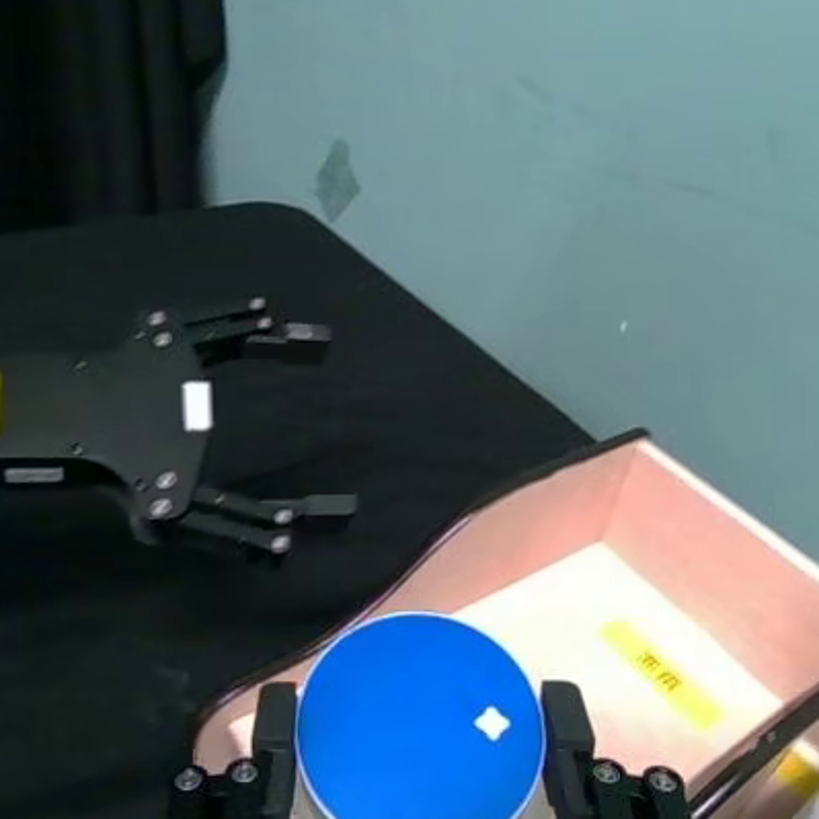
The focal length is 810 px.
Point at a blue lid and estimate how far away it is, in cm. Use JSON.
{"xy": [417, 719], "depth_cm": 15.2}
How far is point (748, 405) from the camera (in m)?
0.448
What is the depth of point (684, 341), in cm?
47.0
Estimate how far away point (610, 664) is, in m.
0.289
